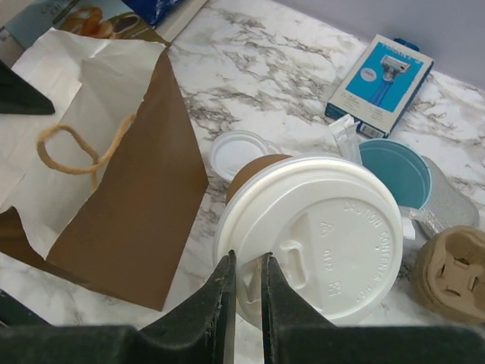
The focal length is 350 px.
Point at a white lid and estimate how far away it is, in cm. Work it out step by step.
Pixel: (321, 212)
Opposite edges: (214, 242), (401, 239)
Span in pixels = √((401 - 214)² + (242 - 239)²) = 187 px
Actual span ≈ 8.3 cm
Distance from the camera = focal length · actual span / span in pixels = 350 · 8.3 / 187 = 15.5 cm
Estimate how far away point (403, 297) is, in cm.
50.0
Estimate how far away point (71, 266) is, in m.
0.28
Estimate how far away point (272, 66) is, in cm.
65.5
